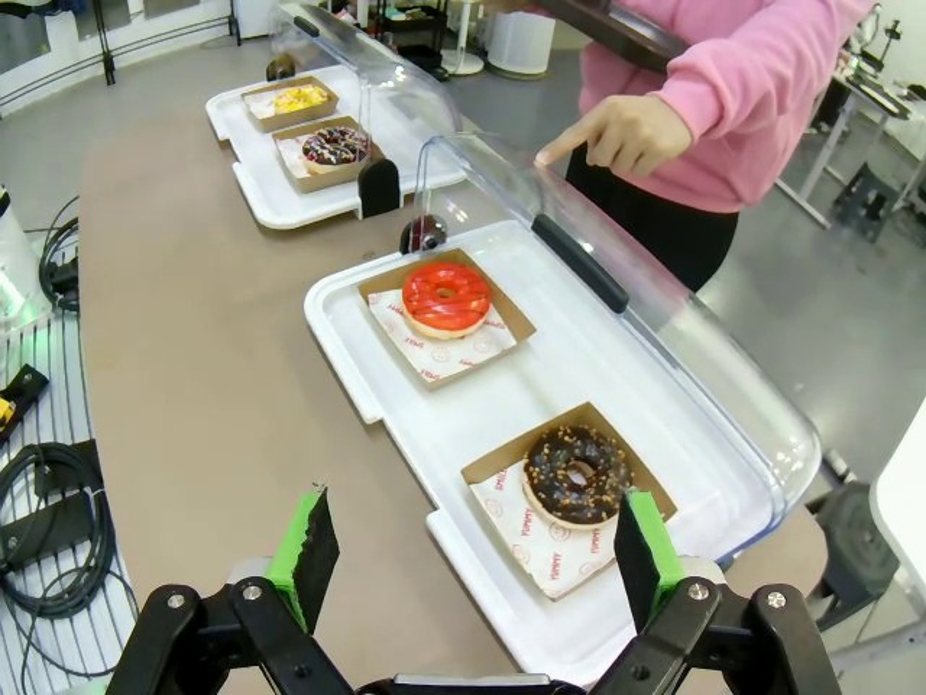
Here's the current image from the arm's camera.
* **true width of the red donut at pixel 446,297 (mm):** 88
* **Euclidean distance the chocolate donut at pixel 578,475 to the red donut at pixel 446,297 (mm):** 218
